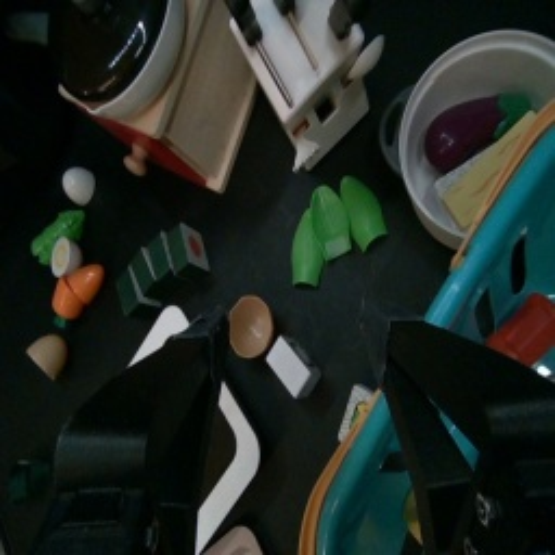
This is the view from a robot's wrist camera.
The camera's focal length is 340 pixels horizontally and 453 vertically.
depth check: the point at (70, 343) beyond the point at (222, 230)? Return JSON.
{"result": true}

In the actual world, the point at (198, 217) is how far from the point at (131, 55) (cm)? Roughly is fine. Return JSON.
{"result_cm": 15}

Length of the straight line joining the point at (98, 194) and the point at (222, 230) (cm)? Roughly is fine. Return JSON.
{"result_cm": 21}

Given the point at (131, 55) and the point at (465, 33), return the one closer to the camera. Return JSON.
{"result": "point at (131, 55)"}

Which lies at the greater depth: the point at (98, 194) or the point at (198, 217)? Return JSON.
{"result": "point at (98, 194)"}

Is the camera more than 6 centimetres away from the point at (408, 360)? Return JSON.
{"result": true}

